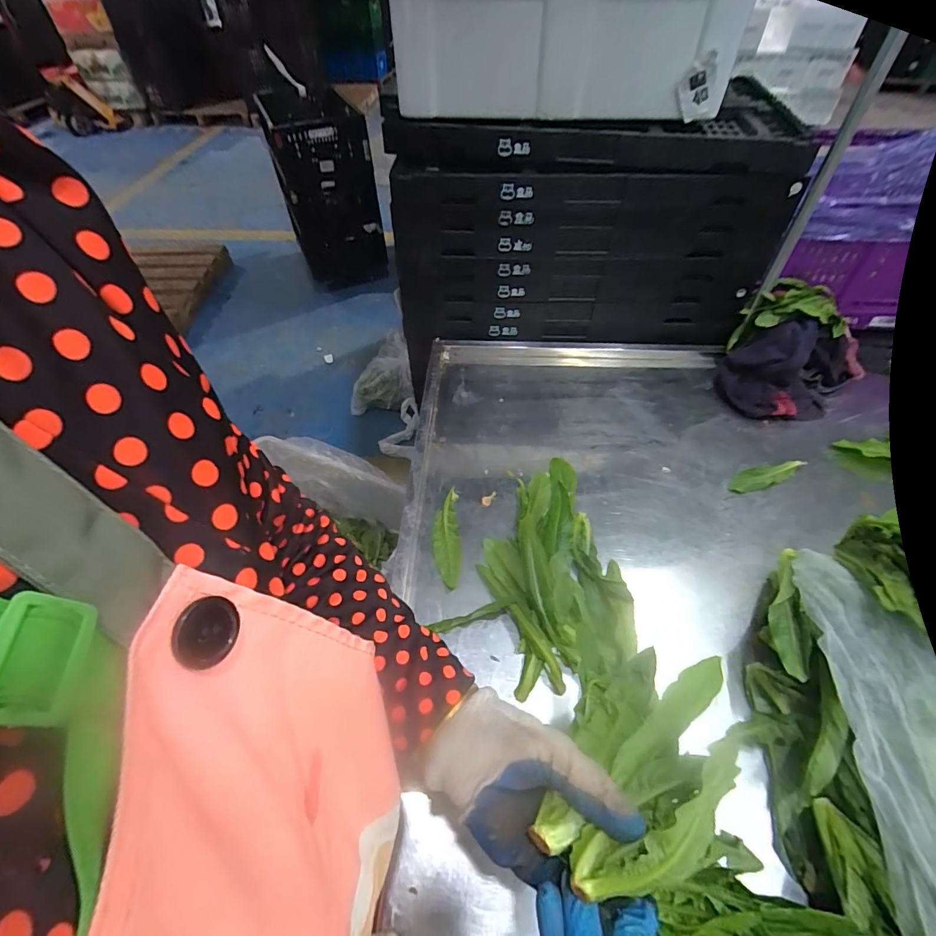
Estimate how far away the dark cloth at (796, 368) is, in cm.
74.9
